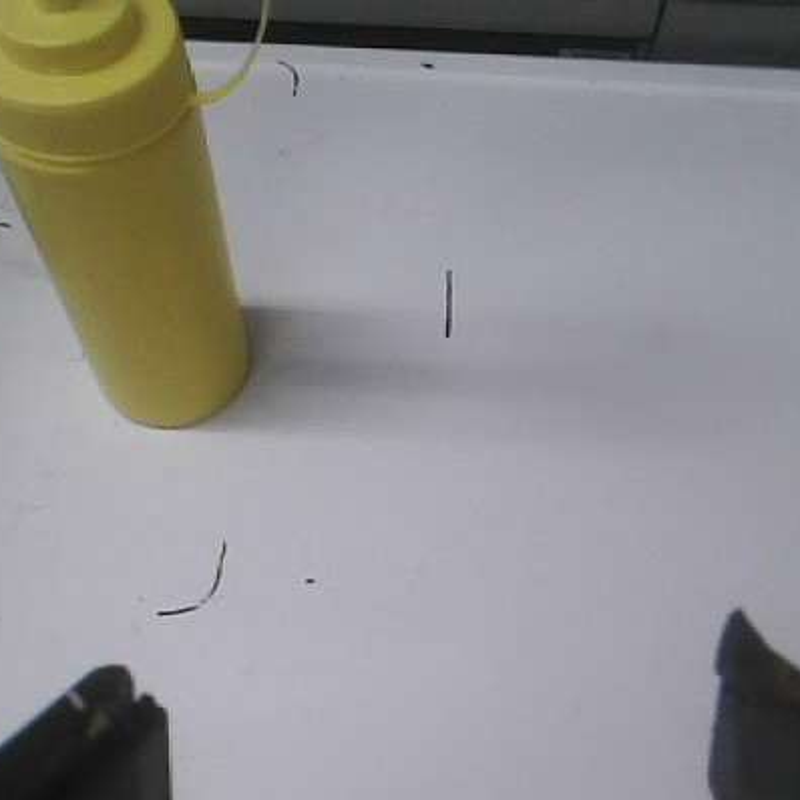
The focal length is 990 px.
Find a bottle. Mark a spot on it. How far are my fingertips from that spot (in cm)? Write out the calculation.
Where the fingertips would meet: pixel (439, 730), depth ≈ 11.7 cm
Bottle: pixel (83, 85), depth ≈ 26.6 cm
Forward = object depth - fingertip depth = 26.6 - 11.7 = 14.9 cm
Right of the fingertips ≈ -9.1 cm
Down from the fingertips ≈ -13.2 cm
Total distance = sqrt(forward^2 + right^2 + down^2) = sqrt(14.9^2 + (-9.1)^2 + (-13.2)^2) = 21.9 cm
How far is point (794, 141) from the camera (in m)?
0.502
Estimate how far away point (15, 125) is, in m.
0.272
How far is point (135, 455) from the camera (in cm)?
39.8
